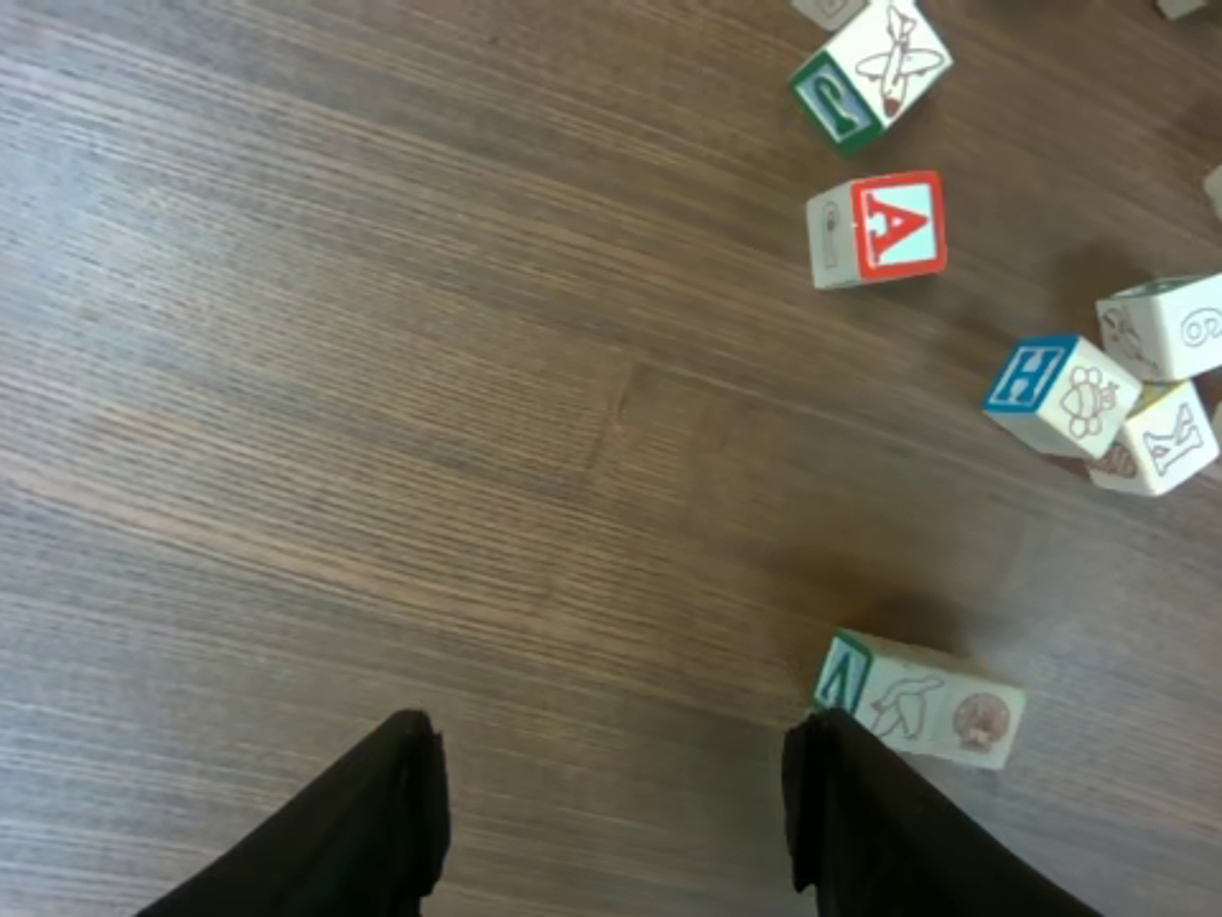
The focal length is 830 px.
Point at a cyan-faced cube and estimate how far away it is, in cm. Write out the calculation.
Pixel: (1065, 393)
Opposite edges: (1009, 362), (1116, 431)
Apparent size = √((1116 - 1009)² + (431 - 362)²) = 127 px
Actual size ≈ 4.1 cm
Depth = focal length × actual size / apparent size = 830 × 4.1 / 127 = 26.8 cm
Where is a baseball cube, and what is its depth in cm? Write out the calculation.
Pixel: (917, 696)
Opposite edges: (823, 670), (1014, 734)
Apparent size = √((1014 - 823)² + (734 - 670)²) = 201 px
Actual size ≈ 6.6 cm
Depth = focal length × actual size / apparent size = 830 × 6.6 / 201 = 27.3 cm
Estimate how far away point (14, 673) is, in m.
0.240
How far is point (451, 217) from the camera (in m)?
0.251
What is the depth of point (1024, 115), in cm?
28.9
